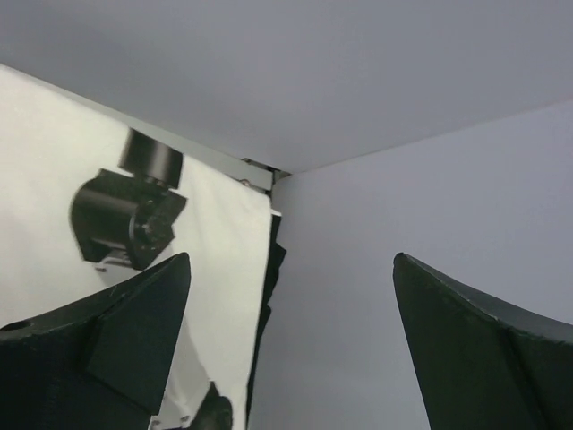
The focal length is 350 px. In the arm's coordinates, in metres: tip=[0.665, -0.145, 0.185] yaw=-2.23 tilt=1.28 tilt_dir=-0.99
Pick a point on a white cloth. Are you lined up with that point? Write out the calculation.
White cloth: pixel (56, 142)
Spot straight below the gripper: (166, 278)
Error right in the picture ≈ -0.071 m
Error up in the picture ≈ 0.065 m
Picture right, in the arm's axes = (cos(yaw), sin(yaw)) = (cos(-2.23), sin(-2.23)) = (-0.612, -0.790)
Picture up, in the arm's axes = (-sin(yaw), cos(yaw)) = (0.790, -0.612)
Move = error right * picture right + error up * picture up = -0.071 * (-0.612, -0.790) + 0.065 * (0.790, -0.612) = (0.095, 0.016) m
Goal = tip + move = (0.665, -0.145) + (0.095, 0.016) = (0.760, -0.129) m
Distance to move = sqrt(0.095^2 + 0.016^2) = 0.096 m
Lined up (within 0.02 m)? 0.096 >= 0.02, so no
